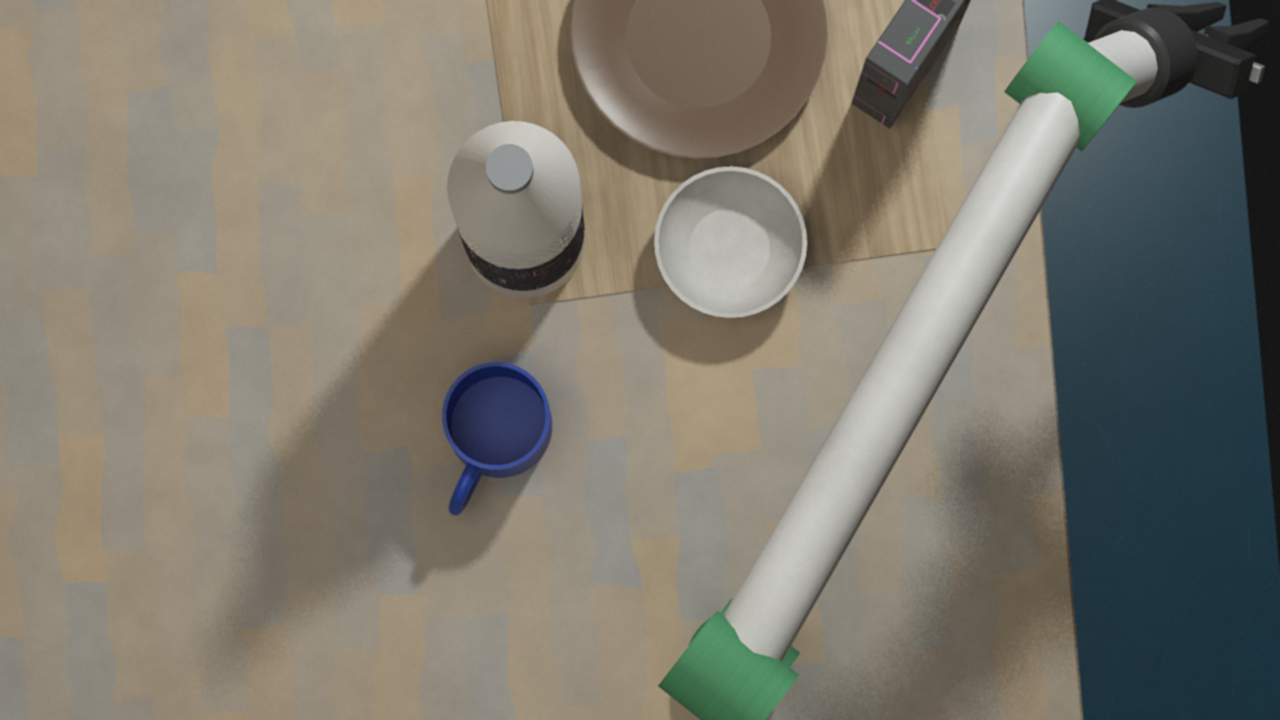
[request] Give me the depth of the point at column 686, row 125. No need to be exact.
[reply] 2.5 m
[request] Give me the depth of the bowl at column 730, row 242. No need to be exact.
[reply] 2.5 m
[request] Give me the depth of the mug at column 494, row 425. No need to be exact.
[reply] 2.5 m
[request] Give me the depth of the point at column 413, row 145. No need to be exact.
[reply] 2.6 m
[request] Give me the depth of the bottle at column 518, row 208. No need to be exact.
[reply] 2.3 m
[request] Give me the depth of the point at column 524, row 147. No need to be exact.
[reply] 2.3 m
[request] Depth estimate for the point at column 884, row 439, please. No need to be exact.
[reply] 2.0 m
[request] Would the point at column 879, row 390 be farther from the viewpoint than the point at column 628, row 79?
[reply] No
